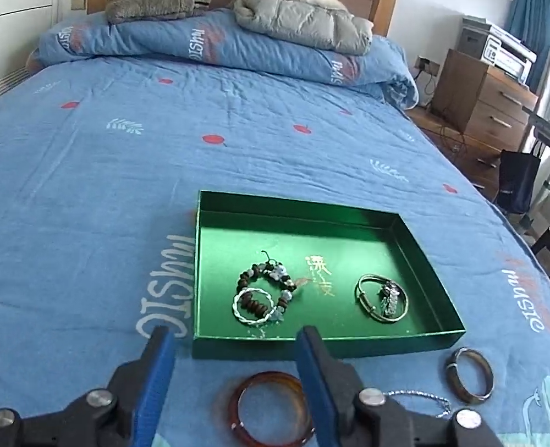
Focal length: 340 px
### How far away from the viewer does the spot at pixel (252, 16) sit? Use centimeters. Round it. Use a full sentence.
In camera coordinates, the spot at pixel (252, 16) has a depth of 109cm.

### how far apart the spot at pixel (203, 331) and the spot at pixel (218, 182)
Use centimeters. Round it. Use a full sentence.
A straight line from the spot at pixel (203, 331) to the spot at pixel (218, 182) would be 27cm long.

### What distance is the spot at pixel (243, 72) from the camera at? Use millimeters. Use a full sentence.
The depth of the spot at pixel (243, 72) is 1143mm.

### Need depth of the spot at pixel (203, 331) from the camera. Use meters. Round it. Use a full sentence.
The depth of the spot at pixel (203, 331) is 0.29m.

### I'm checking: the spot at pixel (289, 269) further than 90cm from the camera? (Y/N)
N.

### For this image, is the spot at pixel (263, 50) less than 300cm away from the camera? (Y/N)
Y.

